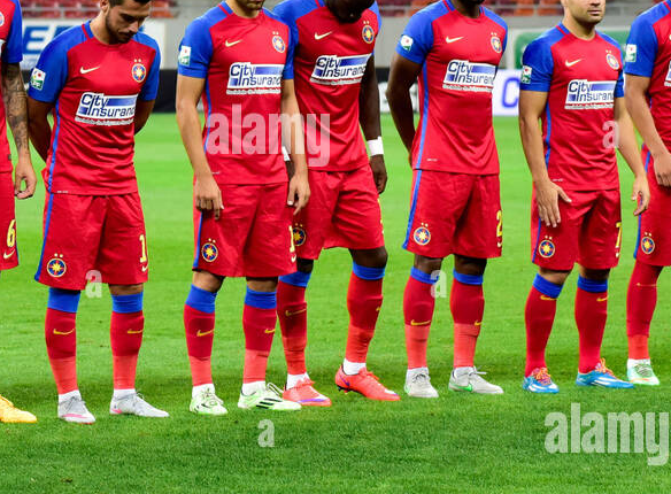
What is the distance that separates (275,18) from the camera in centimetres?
1658

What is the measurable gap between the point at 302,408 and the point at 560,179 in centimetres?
198

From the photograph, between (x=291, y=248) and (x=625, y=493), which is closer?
(x=625, y=493)

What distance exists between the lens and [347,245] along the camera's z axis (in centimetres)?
1702

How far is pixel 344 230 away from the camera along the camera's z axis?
17020 mm

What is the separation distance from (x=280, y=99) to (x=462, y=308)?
1.51m

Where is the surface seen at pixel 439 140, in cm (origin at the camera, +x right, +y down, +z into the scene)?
(50, -51, 1727)

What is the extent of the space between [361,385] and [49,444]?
2787mm

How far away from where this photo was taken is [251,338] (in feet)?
54.4

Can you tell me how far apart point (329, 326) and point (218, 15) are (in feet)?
17.9

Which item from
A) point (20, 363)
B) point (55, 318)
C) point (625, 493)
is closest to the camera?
point (625, 493)

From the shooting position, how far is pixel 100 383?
1770 cm

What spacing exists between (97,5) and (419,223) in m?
49.6

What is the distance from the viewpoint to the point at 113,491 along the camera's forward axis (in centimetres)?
1306

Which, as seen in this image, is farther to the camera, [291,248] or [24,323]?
[24,323]

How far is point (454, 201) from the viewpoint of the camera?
17138 millimetres

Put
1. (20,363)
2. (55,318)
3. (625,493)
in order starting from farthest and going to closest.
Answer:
(20,363) > (55,318) > (625,493)

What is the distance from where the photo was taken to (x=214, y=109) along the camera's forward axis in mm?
16375

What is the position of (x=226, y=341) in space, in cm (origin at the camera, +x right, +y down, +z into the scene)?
(-63, 55, 2060)

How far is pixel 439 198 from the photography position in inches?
675

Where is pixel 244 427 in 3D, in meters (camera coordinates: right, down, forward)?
(-0.39, 0.78, 15.40)

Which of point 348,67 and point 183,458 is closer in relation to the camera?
point 183,458

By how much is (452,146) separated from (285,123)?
3.53 ft
